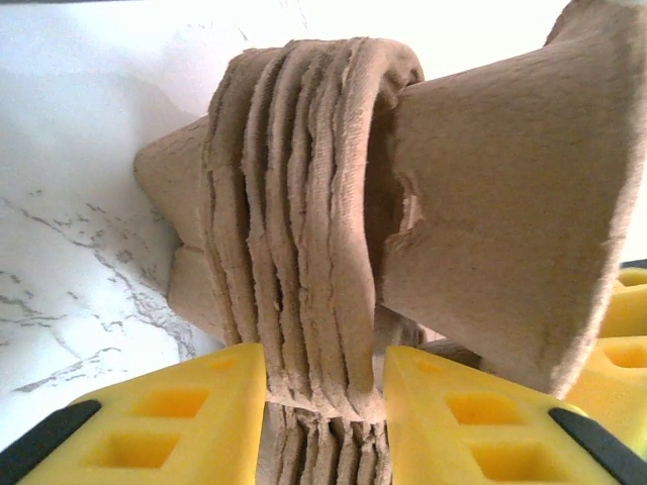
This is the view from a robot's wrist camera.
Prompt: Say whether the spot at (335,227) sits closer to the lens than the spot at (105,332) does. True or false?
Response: True

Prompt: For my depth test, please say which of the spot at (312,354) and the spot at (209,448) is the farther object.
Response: The spot at (312,354)

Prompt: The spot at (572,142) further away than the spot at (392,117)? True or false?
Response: False

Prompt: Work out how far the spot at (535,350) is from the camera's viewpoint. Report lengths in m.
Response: 0.076 m

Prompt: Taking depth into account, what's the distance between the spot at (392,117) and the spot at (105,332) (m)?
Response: 0.097 m

